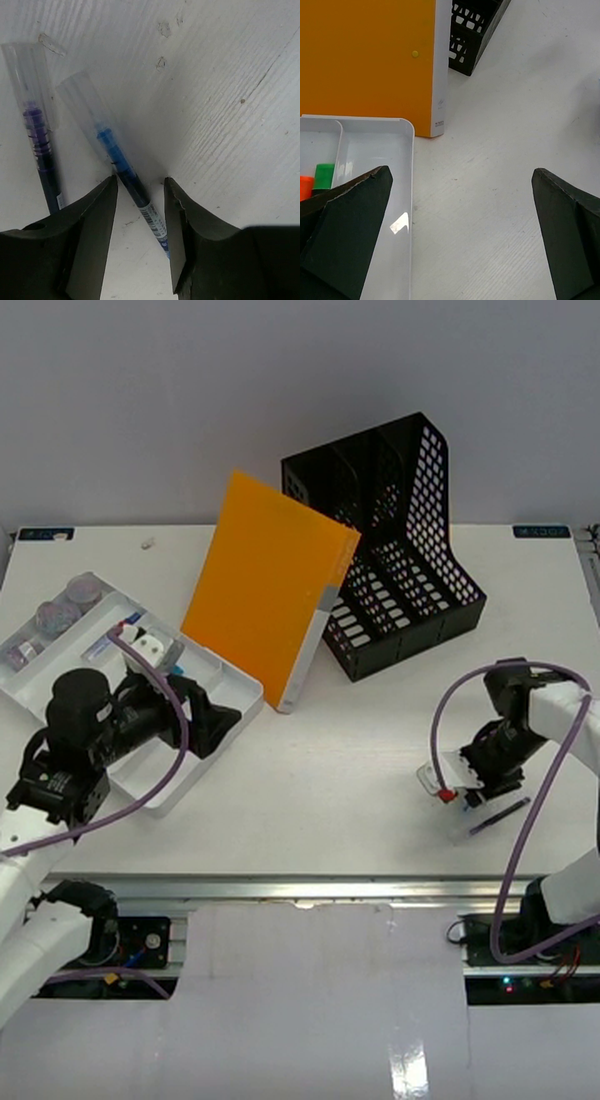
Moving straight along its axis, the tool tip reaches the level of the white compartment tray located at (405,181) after 0.096 m.
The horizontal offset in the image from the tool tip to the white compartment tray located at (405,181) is 0.080 m to the left.
